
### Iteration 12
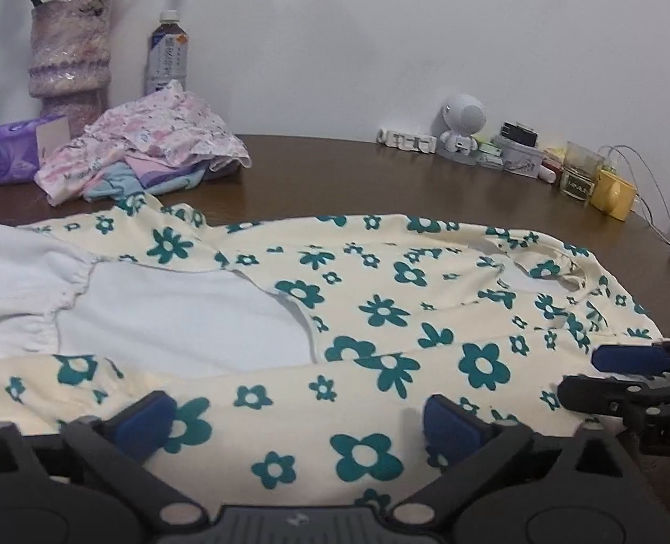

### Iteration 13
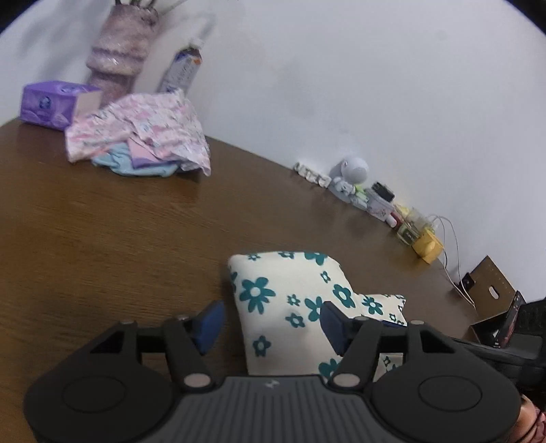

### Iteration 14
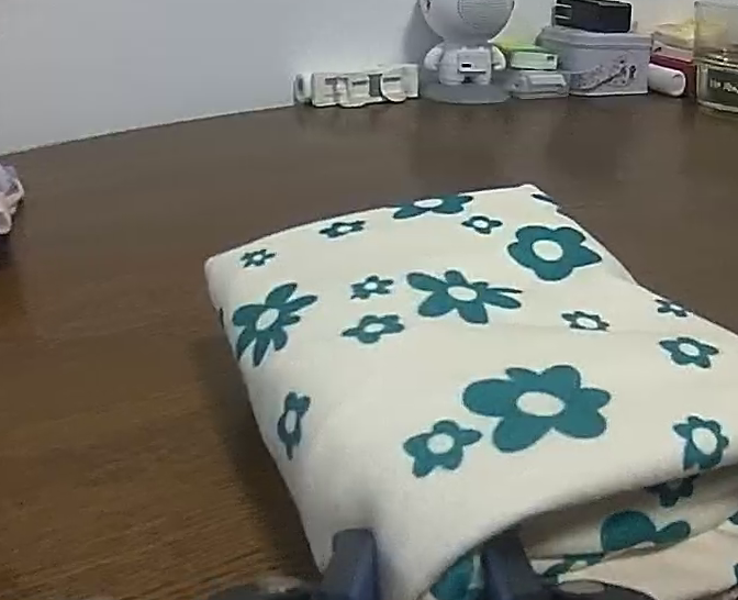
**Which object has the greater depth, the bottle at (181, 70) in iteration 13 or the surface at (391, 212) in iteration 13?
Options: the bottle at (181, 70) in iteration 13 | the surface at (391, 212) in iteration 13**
the surface at (391, 212) in iteration 13

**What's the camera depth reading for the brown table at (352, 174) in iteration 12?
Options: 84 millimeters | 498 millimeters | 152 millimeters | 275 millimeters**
498 millimeters

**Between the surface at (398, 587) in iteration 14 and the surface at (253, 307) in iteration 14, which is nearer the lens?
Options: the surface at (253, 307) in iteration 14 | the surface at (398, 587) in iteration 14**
the surface at (398, 587) in iteration 14

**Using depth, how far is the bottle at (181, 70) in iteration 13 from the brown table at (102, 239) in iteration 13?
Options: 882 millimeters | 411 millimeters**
411 millimeters

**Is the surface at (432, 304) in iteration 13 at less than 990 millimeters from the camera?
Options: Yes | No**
Yes

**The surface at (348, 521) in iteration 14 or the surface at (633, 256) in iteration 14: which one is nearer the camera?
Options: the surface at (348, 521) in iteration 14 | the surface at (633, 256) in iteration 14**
the surface at (348, 521) in iteration 14

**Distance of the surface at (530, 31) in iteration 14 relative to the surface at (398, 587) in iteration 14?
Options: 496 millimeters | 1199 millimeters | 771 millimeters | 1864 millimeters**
771 millimeters

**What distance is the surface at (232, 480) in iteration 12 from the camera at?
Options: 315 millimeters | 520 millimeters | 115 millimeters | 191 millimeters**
115 millimeters

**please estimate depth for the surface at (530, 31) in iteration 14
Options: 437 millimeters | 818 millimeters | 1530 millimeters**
818 millimeters

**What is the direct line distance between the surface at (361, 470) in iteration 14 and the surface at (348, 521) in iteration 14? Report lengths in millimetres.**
11 millimeters

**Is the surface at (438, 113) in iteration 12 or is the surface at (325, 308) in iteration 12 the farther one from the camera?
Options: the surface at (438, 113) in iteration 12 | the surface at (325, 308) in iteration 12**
the surface at (438, 113) in iteration 12

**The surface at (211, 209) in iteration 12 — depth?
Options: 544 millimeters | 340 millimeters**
340 millimeters

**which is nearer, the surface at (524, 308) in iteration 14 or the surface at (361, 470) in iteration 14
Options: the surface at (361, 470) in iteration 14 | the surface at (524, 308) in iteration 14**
the surface at (361, 470) in iteration 14

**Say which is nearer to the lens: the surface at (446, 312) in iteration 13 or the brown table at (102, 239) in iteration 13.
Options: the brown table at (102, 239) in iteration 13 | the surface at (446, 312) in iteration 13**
the brown table at (102, 239) in iteration 13

